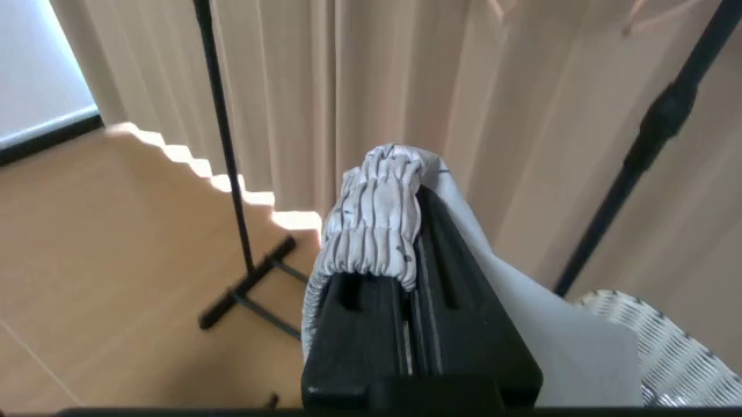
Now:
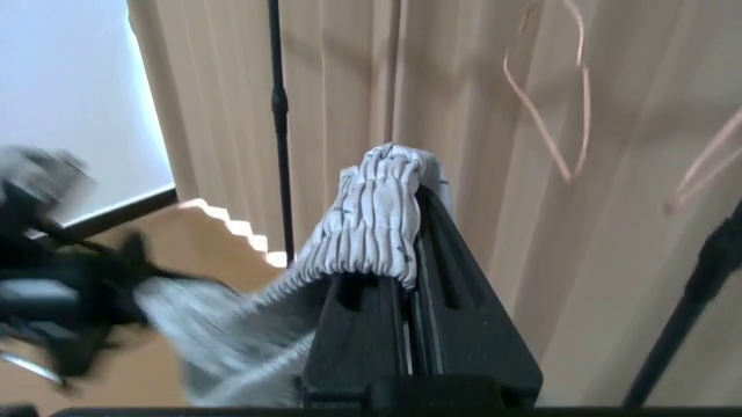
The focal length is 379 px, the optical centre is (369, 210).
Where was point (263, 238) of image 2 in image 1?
[205, 162]
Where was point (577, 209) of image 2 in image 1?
[526, 106]
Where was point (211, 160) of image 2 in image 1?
[134, 74]
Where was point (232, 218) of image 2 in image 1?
[168, 143]
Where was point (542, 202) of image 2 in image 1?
[491, 101]
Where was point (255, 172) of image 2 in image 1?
[187, 85]
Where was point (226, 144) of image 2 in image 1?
[149, 53]
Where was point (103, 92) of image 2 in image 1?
out of view
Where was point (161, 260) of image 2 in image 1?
[93, 190]
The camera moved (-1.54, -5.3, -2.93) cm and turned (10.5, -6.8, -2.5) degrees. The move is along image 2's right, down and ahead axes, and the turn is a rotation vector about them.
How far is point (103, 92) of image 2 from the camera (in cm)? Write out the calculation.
In image 1: out of view, so can't triangulate
Depth ~ 162.4 cm
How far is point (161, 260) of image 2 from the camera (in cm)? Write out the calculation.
In image 1: (93, 190)
Lens distortion: small
With the camera's turn undone = (93, 190) rotated by (-10.5, 6.8, 2.5) degrees = (155, 248)
Disparity in y = 248 - 260 = -12 px
Pixels from centre = 248 - 210 = 38 px
Depth = (focal length * move down - pixels from centre * move ahead) / disparity = (379 * (-5.3) - 38 * (-2.93)) / (-12) = (-2008.7 - (-111.34)) / (-12) = -1897.36 / (-12) = 158.1 cm
